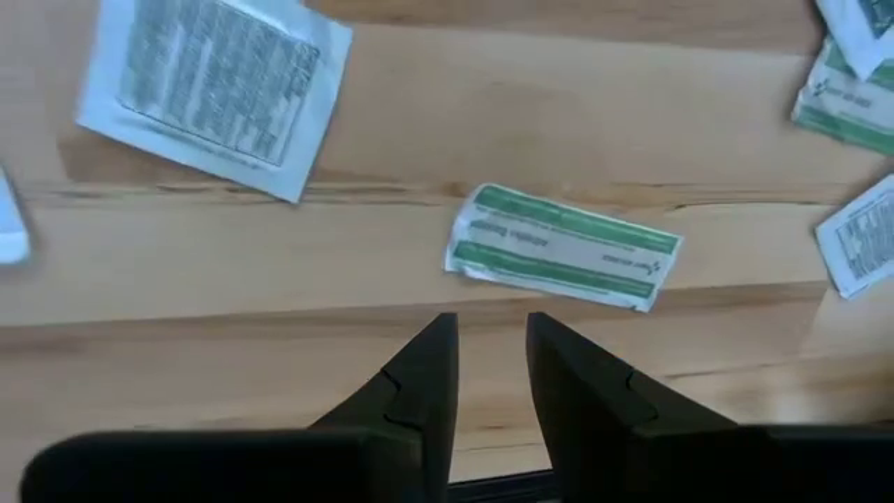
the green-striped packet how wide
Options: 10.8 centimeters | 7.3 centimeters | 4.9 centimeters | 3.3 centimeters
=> 3.3 centimeters
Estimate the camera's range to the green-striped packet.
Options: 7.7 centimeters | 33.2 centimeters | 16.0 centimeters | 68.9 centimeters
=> 16.0 centimeters
